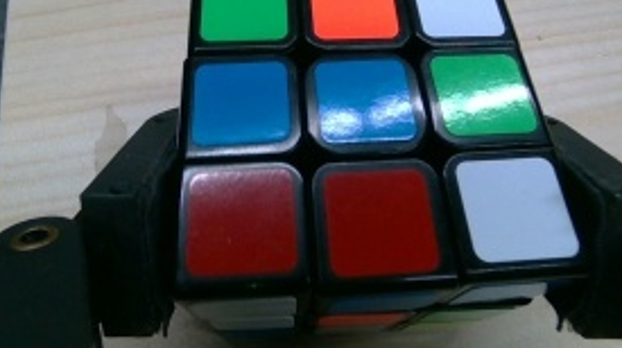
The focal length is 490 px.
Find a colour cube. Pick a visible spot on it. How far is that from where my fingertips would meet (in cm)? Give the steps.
Where the fingertips would meet: at (351, 150), depth ≈ 11.4 cm
Colour cube: at (374, 215), depth ≈ 6.5 cm
Ahead = object depth − fingertip depth = 6.5 − 11.4 = -4.9 cm
Right of the fingertips ≈ -0.1 cm
Down from the fingertips ≈ 0.6 cm
Distance = √(ahead² + right² + down²) = √((-4.9)² + (-0.1)² + 0.6²) = 4.9 cm
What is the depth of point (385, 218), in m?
0.065
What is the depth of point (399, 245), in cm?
6.3
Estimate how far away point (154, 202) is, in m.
0.070
